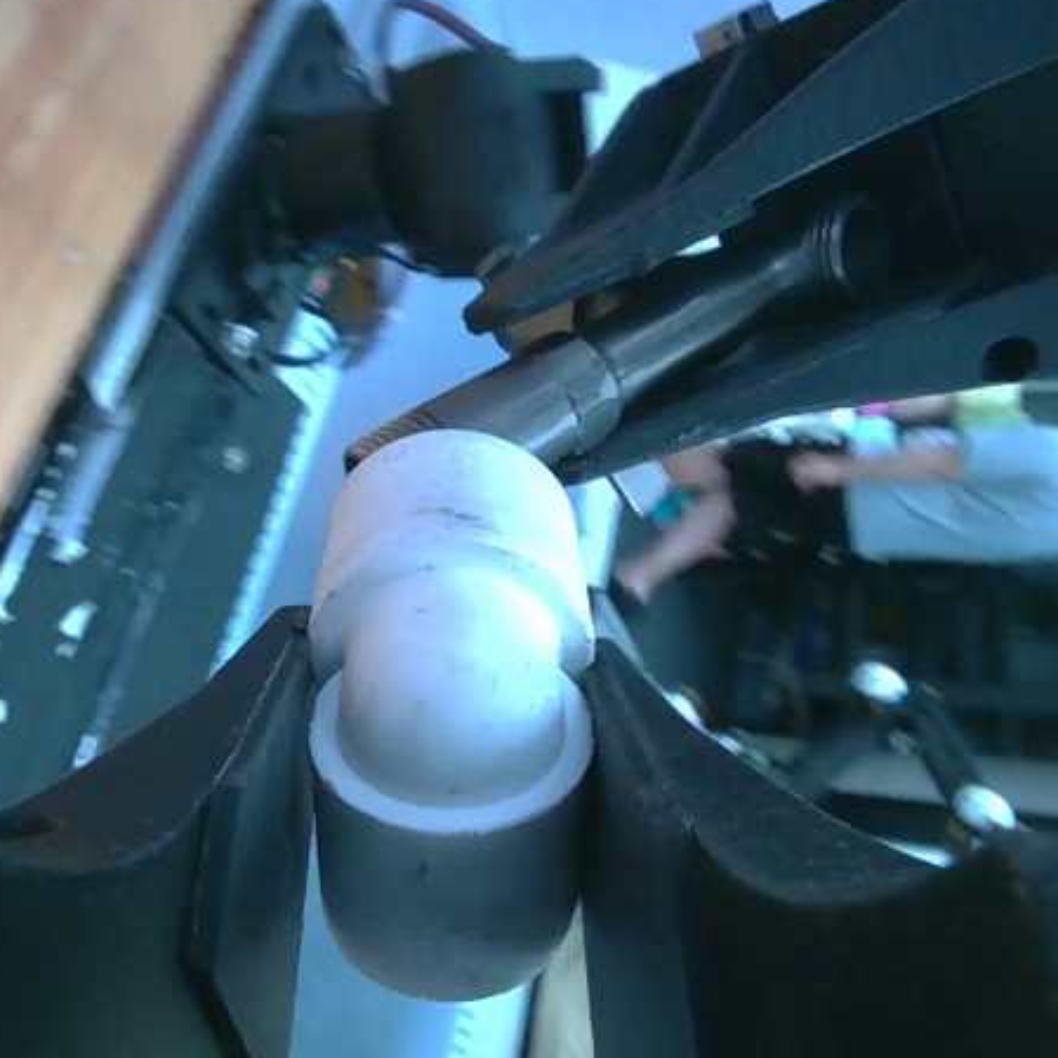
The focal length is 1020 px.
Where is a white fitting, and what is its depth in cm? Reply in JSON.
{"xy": [453, 627], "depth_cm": 11.3}
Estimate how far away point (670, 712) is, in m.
0.101
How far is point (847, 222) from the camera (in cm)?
18.3
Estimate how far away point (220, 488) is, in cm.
43.4
